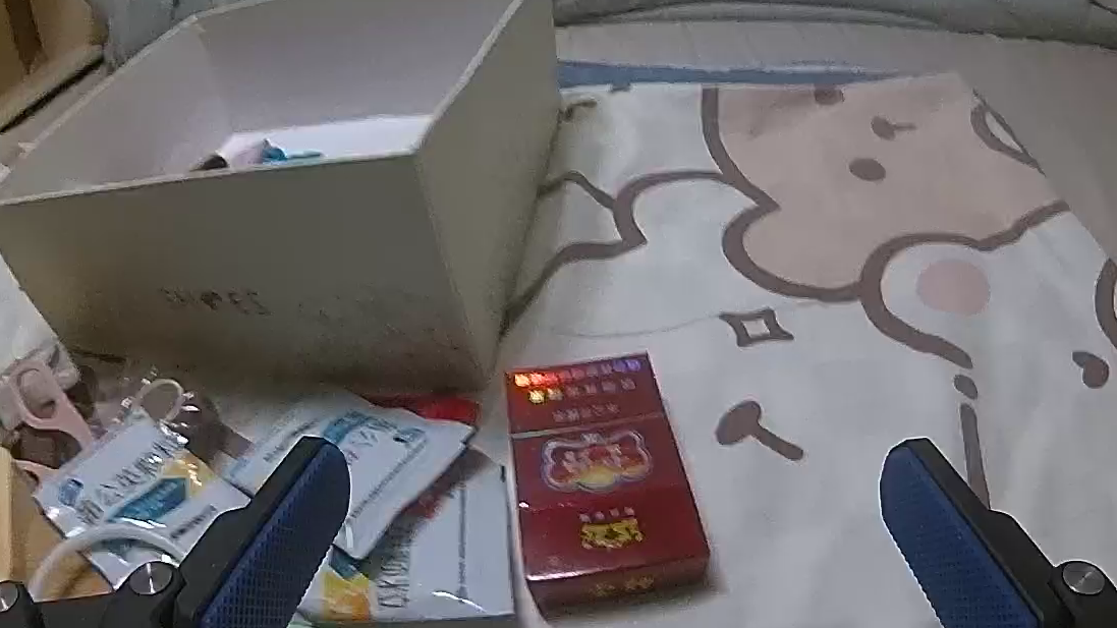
**Does the red box at [610, 524] measure more than 31 mm in width? True or false?**
True

**which way does the half-filled white box at [360, 263] need to move to get to the red box at [610, 524]? left or right?**
Right

